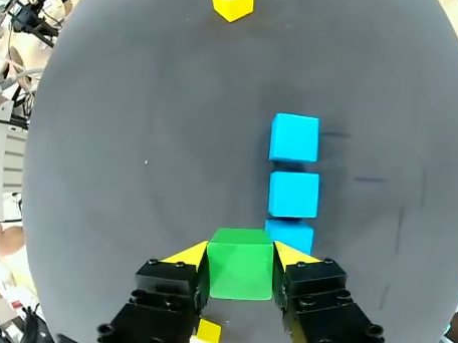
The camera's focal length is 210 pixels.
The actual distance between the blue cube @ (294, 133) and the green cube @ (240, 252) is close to 3 inches.
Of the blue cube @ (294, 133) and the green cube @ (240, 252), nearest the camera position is the green cube.
